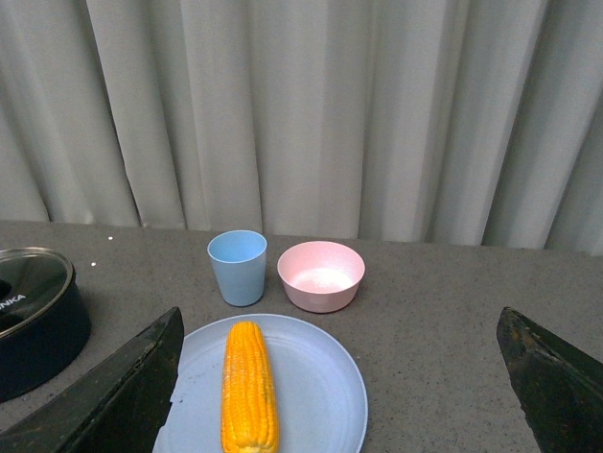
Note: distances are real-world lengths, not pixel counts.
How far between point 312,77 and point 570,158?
0.404 metres

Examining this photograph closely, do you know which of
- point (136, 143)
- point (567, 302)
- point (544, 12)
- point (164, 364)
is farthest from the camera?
point (136, 143)

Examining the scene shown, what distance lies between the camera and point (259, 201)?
657mm

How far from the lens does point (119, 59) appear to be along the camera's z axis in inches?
20.79

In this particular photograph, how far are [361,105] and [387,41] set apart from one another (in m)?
0.091

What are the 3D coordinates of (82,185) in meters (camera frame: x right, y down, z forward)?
(-0.381, -0.071, 0.662)

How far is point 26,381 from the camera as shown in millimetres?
397

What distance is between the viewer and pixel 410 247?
2.107ft

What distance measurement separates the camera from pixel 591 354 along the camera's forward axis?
0.441 metres

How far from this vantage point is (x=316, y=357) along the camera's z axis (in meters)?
0.423

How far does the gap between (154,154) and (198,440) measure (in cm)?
43.2

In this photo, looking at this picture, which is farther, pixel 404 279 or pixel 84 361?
pixel 404 279

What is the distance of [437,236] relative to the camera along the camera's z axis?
2.263 feet

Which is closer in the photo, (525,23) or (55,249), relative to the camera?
(525,23)

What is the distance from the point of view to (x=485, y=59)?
21.02 inches

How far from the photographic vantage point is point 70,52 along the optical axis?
548 mm

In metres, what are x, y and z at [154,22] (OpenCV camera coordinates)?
(-0.207, -0.288, 0.538)

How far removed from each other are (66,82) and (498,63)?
2.040ft

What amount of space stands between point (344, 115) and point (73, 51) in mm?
403

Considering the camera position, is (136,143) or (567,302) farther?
(136,143)

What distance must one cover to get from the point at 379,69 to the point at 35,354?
0.558 metres

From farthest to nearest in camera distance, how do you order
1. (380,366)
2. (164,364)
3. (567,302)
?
(567,302) > (380,366) > (164,364)

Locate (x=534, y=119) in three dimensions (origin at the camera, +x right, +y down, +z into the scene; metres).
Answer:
(0.348, -0.160, 0.567)
